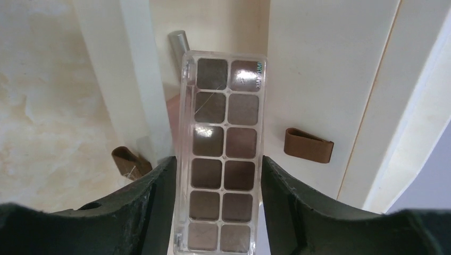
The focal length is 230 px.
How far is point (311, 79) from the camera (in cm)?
16.0
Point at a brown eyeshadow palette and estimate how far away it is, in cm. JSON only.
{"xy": [219, 150], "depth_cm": 13.8}
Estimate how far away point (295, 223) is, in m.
0.077
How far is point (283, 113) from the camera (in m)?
0.190
